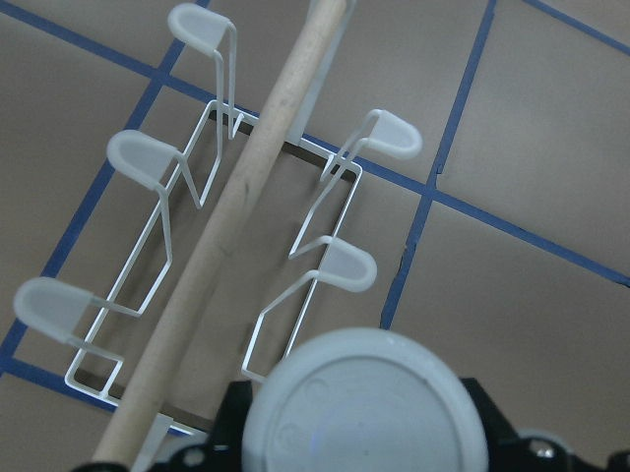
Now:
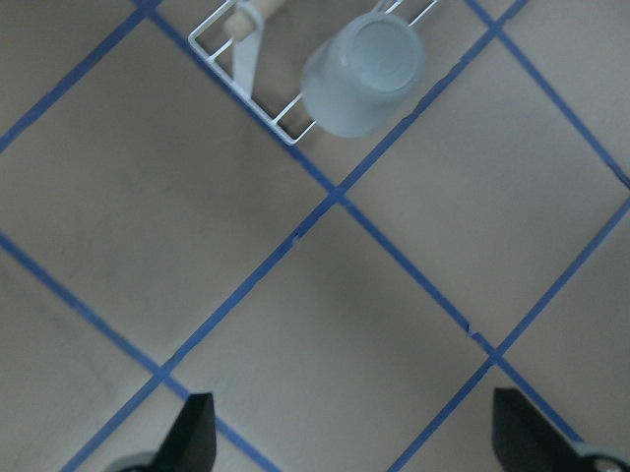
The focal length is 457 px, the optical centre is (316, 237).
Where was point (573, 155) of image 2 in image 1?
[577, 290]
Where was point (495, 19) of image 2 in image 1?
[424, 181]
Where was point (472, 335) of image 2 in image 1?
out of view
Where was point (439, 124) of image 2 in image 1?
[415, 328]
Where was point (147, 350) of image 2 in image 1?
out of view
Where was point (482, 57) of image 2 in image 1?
[429, 229]
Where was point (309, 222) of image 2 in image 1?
out of view
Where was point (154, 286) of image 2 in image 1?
out of view
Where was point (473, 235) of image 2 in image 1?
hidden
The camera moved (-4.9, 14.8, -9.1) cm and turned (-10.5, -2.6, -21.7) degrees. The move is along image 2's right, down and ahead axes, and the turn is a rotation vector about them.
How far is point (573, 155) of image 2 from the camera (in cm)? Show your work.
Match in image 1: (577, 290)
Lens distortion: small
Corrected for the turn = (577, 290) rotated by (10.5, 2.6, 21.7) degrees = (575, 305)
Shift in y = 305 − 155 = 150 px
Pixels from centre = 305 − 237 = 68 px
Depth = (focal length × move down − pixels from centre × move ahead) ÷ shift = (457 × 14.8 − 68 × (-9.1)) ÷ 150 = (6763.6 − (-618.8)) ÷ 150 = 7382.4 ÷ 150 = 49.2 cm
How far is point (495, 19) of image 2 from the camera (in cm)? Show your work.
Match in image 1: (424, 181)
Lens distortion: small
Corrected for the turn = (424, 181) rotated by (10.5, 2.6, 21.7) degrees = (479, 145)
Shift in y = 145 − 19 = 126 px
Pixels from centre = 145 − 237 = -92 px
Depth = (focal length × move down − pixels from centre × move ahead) ÷ shift = (457 × 14.8 − (-92) × (-9.1)) ÷ 126 = (6763.6 − 837.2) ÷ 126 = 5926.4 ÷ 126 = 47.0 cm
